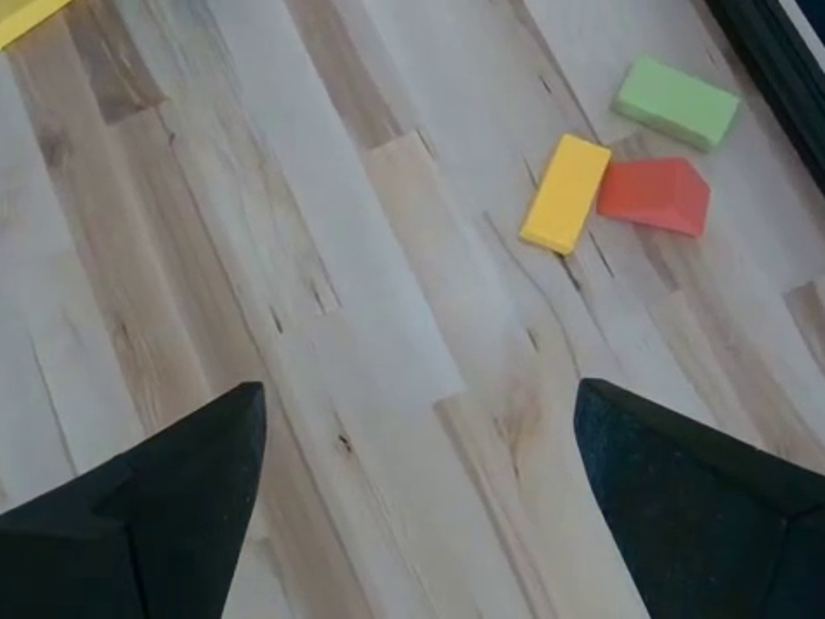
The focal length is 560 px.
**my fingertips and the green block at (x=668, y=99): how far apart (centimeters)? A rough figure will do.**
It's 29 cm.

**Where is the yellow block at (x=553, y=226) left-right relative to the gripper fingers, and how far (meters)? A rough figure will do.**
It comes to 0.09 m right.

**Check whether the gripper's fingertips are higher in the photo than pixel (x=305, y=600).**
Yes.

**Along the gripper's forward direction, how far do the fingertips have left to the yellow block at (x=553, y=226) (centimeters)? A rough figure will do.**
Roughly 21 cm ahead of the tips.

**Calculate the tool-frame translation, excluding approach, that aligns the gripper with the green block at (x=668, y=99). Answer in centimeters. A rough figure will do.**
Move 16 cm right and 6 cm up.

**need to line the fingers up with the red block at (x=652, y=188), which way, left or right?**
Going by the photo, right.

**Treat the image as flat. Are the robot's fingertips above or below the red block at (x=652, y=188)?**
In the image, the robot's fingertips are below the red block at (x=652, y=188).

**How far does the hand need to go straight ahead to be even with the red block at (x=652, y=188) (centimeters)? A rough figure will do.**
21 cm forward.

